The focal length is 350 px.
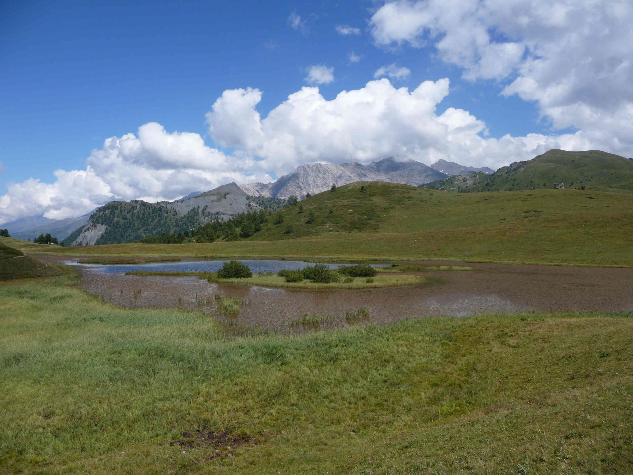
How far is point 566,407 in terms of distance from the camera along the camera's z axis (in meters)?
10.1

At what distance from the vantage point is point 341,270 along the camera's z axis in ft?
180

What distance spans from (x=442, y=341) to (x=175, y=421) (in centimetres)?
1469

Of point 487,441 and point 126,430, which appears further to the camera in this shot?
point 126,430

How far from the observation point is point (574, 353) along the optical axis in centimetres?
1540

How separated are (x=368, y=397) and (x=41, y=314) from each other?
2866 centimetres

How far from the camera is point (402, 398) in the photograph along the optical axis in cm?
1443

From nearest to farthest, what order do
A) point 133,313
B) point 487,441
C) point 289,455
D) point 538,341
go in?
point 487,441, point 289,455, point 538,341, point 133,313

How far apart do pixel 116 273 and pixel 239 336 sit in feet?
174

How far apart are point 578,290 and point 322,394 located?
119 feet

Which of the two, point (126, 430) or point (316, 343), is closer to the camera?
point (126, 430)

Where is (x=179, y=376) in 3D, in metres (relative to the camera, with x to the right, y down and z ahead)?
(-6.48, 6.57, 16.42)

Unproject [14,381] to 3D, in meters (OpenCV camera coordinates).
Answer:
(-13.15, 6.25, 15.14)

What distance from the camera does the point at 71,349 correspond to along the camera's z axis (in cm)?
1931

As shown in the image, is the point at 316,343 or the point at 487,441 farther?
the point at 316,343

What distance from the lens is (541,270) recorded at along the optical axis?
5447cm

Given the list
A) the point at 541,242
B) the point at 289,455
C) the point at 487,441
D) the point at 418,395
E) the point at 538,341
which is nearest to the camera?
the point at 487,441

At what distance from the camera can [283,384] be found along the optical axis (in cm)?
1596

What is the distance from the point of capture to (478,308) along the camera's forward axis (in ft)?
104

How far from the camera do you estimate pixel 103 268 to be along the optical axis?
77438 mm

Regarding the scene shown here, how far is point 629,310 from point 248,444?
104 ft

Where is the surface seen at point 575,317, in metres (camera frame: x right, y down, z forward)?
(17.26, 5.34, 23.22)

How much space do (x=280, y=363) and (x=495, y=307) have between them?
22808 mm
